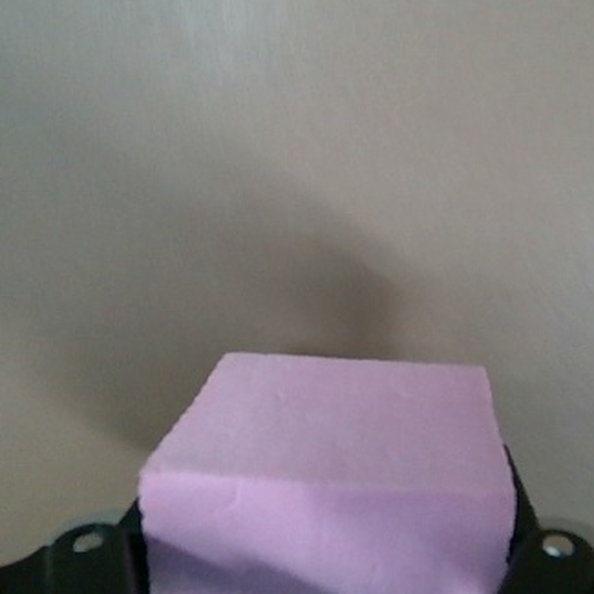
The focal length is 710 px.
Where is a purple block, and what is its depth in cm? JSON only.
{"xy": [328, 501], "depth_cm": 11.3}
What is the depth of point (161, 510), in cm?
11.6
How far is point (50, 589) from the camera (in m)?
0.100
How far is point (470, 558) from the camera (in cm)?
11.4
